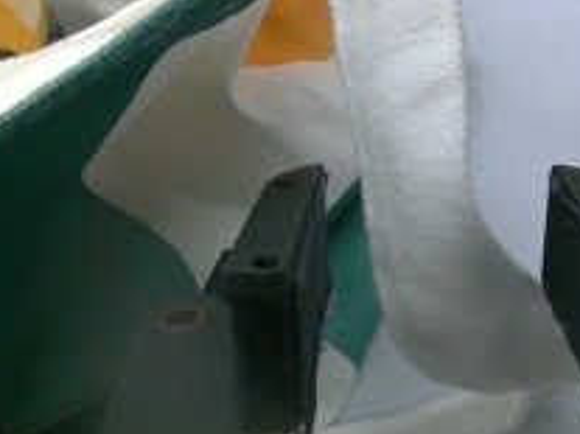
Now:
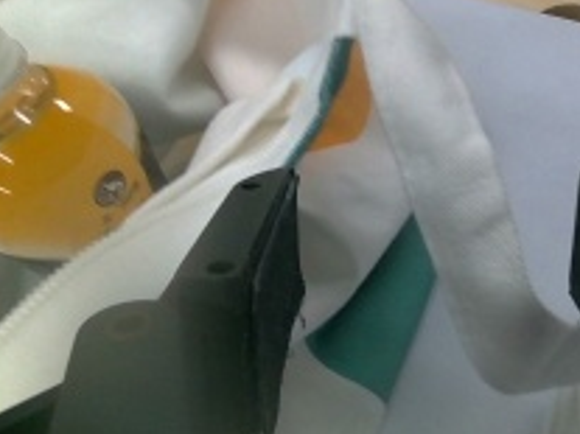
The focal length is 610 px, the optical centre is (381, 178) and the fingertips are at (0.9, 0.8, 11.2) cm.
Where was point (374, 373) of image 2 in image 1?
[345, 332]
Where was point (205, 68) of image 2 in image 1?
out of view
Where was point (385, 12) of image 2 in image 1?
out of view
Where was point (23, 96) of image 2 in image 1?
out of view
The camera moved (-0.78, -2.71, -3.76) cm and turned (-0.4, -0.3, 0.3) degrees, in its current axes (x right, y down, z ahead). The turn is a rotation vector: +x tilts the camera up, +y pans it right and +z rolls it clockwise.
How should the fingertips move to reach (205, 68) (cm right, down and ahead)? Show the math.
Same point in image 1: out of view, so can't triangulate
Estimated depth: about 23.2 cm
Right of the camera = (x - centre x) * depth / focal length = (205 - 381) * 23.2 / 610 = -6.7 cm
Down from the camera = (y - centre y) * depth / focal length = (68 - 178) * 23.2 / 610 = -4.2 cm
From the fingertips = (right, down, depth) - fingertips = (-6.7, -4.2, 23.2) - (0.9, 0.8, 11.2) = (-7.6, -5.0, 12.0) cm
Between the fingers? no
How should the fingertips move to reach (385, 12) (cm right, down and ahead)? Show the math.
Same point in image 1: out of view, so can't triangulate
Estimated depth: about 11.3 cm
Right of the camera = (x - centre x) * depth / focal length = (385 - 381) * 11.3 / 610 = 0.1 cm
Down from the camera = (y - centre y) * depth / focal length = (12 - 178) * 11.3 / 610 = -3.1 cm
From the fingertips = (right, down, depth) - fingertips = (0.1, -3.1, 11.3) - (0.9, 0.8, 11.2) = (-0.8, -3.9, 0.1) cm
Between the fingers? no
